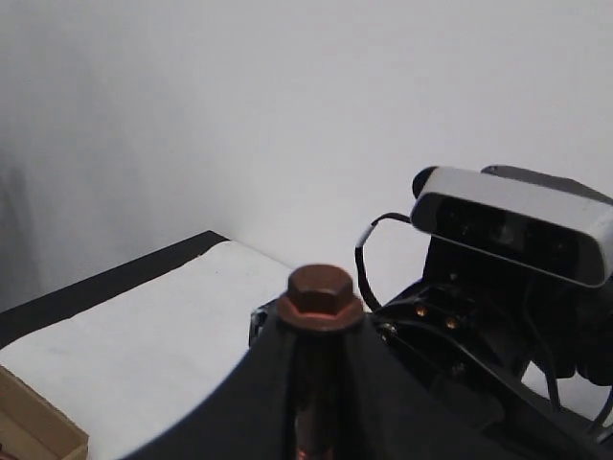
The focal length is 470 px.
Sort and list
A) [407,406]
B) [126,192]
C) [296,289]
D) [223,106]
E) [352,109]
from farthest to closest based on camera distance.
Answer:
[126,192] → [223,106] → [352,109] → [296,289] → [407,406]

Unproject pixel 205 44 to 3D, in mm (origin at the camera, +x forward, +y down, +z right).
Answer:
(839, -291, -180)

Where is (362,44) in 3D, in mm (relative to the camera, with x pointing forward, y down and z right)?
(703, -244, 82)

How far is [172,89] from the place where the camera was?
0.905 m

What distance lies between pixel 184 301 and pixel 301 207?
0.853ft

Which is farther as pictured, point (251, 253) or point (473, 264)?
point (251, 253)

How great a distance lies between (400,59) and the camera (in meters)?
0.683

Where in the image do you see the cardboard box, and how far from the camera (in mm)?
(38, 431), 460 mm

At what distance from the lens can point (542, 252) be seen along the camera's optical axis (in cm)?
16.4

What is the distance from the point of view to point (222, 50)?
2.706 ft

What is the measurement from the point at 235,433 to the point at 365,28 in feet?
2.297

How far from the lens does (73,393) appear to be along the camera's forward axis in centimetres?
52.4

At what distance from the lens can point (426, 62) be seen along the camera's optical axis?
0.666m

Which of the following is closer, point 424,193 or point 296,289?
point 296,289

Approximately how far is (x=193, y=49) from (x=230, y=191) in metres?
0.266

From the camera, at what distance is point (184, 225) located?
1.002 meters

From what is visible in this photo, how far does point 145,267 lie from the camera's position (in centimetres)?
79.4

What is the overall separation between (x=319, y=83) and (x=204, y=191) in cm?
33.9
